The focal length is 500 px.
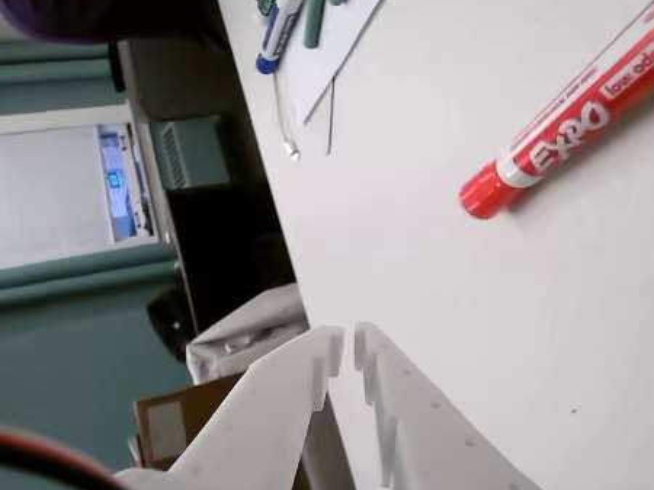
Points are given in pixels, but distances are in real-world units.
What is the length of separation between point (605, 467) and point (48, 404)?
2369 mm

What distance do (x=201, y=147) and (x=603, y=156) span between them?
8.475ft

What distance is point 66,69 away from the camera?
8.836ft

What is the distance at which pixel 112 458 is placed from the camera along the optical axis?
2110mm

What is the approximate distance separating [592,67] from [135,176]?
2700 millimetres

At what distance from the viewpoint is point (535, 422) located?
0.717 ft

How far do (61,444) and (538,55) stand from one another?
2.415 m

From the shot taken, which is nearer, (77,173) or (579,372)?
(579,372)

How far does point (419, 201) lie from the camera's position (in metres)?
0.272

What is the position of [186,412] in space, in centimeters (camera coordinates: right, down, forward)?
(-22.5, 26.9, 79.8)

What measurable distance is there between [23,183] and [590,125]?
274.6cm

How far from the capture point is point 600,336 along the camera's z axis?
0.177 m

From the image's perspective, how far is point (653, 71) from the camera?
12.8cm

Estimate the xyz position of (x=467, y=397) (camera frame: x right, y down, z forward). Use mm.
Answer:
(75, 82, 267)

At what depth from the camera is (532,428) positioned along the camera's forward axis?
0.727ft

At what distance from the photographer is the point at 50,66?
2672 millimetres

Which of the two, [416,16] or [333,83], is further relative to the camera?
[333,83]

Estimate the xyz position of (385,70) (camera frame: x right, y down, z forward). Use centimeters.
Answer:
(3.2, -9.4, 27.8)

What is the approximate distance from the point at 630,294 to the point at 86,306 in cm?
239.0

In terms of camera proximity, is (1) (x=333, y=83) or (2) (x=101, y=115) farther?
(2) (x=101, y=115)

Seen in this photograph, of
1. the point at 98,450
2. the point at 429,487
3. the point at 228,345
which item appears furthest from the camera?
the point at 98,450

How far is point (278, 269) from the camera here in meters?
1.807

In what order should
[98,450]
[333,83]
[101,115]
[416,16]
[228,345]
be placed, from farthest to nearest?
1. [101,115]
2. [98,450]
3. [228,345]
4. [333,83]
5. [416,16]
